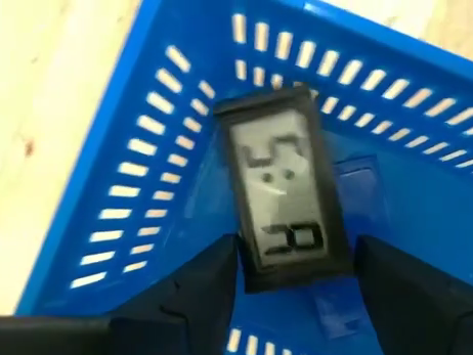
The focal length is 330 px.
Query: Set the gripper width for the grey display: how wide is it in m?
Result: 0.032 m
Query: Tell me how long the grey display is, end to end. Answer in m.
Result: 0.061 m
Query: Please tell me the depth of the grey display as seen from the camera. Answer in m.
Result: 0.105 m
